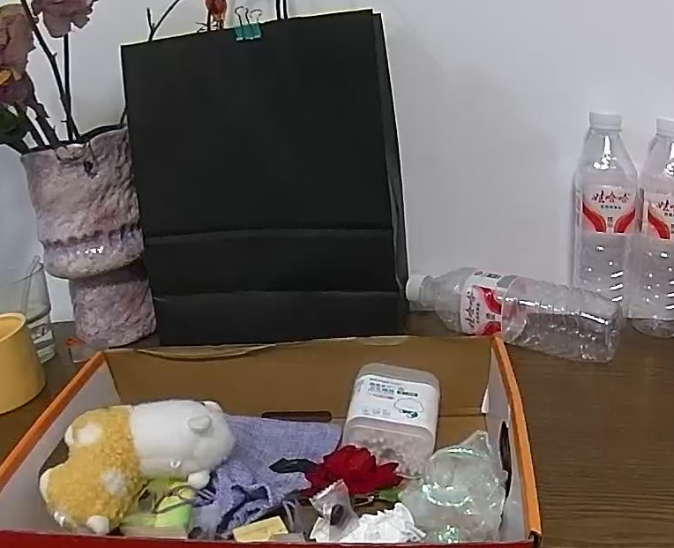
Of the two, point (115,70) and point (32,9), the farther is point (115,70).
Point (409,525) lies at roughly 13.5 inches from the camera.
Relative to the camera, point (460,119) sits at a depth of 26.3 inches.
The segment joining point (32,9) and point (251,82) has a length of 8.6 inches.
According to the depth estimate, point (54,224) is 26.1 inches from the camera.
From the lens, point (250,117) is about 23.7 inches away.
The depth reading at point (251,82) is 23.3 inches.
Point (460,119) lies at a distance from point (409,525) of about 17.8 inches.
